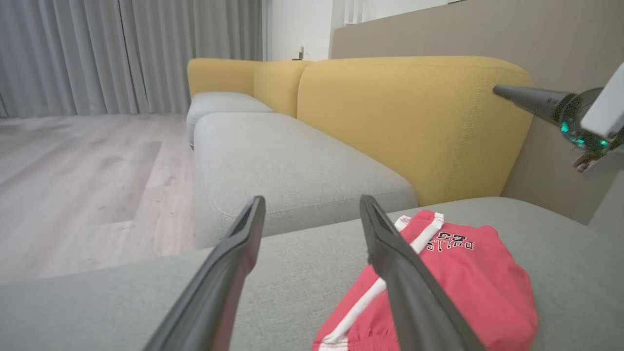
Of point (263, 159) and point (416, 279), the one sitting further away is point (263, 159).
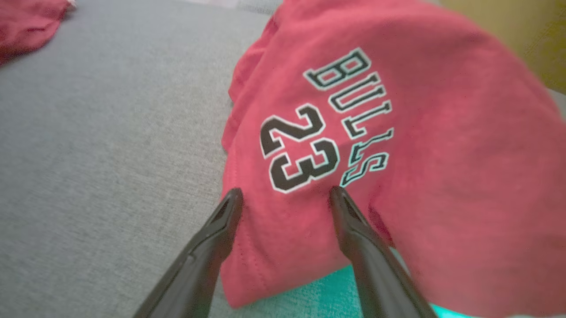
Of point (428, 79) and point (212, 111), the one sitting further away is point (212, 111).
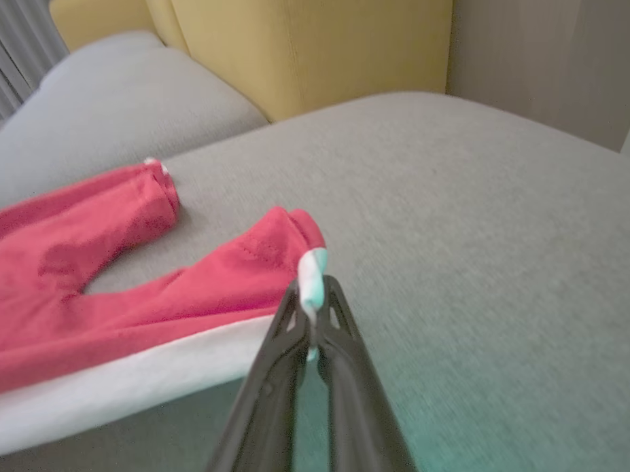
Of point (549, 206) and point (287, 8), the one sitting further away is point (287, 8).
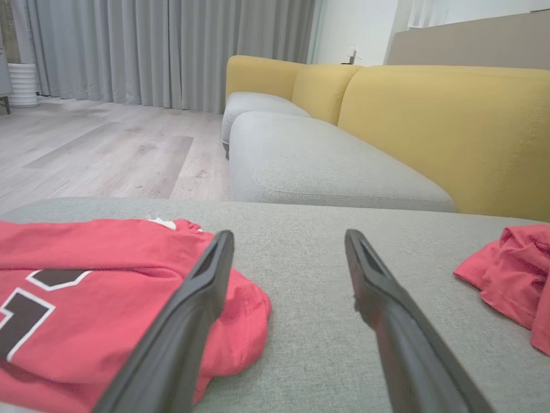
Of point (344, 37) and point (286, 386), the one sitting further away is point (344, 37).
